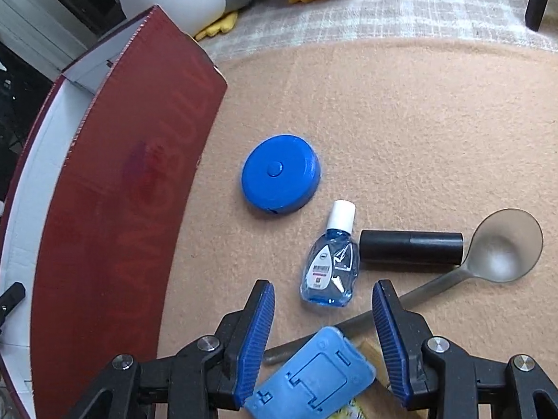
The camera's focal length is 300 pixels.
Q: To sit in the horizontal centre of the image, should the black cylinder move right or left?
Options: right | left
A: left
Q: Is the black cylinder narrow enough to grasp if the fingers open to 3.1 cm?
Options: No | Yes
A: Yes
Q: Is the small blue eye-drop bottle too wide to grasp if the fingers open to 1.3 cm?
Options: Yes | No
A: Yes
